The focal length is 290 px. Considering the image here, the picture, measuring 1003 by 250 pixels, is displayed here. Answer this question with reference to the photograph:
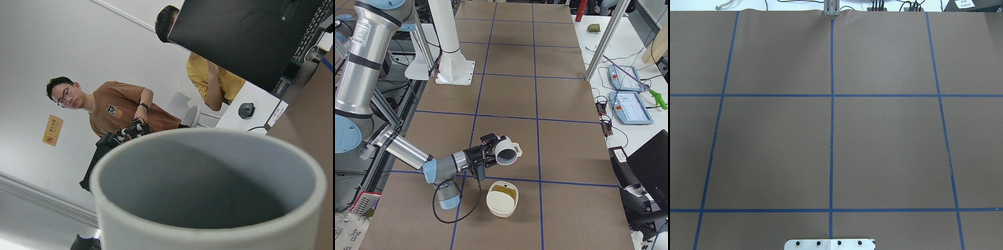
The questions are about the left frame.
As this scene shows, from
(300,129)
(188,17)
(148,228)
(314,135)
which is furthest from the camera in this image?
(188,17)

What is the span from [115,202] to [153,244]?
0.052 m

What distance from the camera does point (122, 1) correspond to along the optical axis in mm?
2458

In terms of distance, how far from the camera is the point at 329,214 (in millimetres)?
445

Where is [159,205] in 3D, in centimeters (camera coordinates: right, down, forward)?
(-0.3, 4.1, 14.5)

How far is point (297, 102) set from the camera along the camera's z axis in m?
0.678

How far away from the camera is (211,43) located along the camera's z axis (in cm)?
71.7

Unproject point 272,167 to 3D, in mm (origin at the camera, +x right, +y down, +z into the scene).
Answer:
(49, 20, 131)

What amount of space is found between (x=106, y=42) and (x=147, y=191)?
2.655m

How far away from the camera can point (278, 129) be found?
2.332 feet

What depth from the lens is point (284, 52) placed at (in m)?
0.734

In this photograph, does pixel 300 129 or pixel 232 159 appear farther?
pixel 300 129

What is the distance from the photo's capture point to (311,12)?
0.717 m

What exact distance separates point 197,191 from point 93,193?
62 millimetres

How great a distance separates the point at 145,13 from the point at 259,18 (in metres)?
1.951

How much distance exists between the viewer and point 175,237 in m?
0.074

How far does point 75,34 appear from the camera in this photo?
2610 millimetres

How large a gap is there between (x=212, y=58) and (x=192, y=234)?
2.275 ft

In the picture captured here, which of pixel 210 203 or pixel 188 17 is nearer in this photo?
pixel 210 203

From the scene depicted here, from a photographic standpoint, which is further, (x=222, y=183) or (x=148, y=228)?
(x=222, y=183)

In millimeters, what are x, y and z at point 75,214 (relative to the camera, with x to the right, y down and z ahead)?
(-314, 308, 994)

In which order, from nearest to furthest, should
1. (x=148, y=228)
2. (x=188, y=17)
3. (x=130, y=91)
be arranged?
(x=148, y=228)
(x=188, y=17)
(x=130, y=91)

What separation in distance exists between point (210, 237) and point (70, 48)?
9.333ft
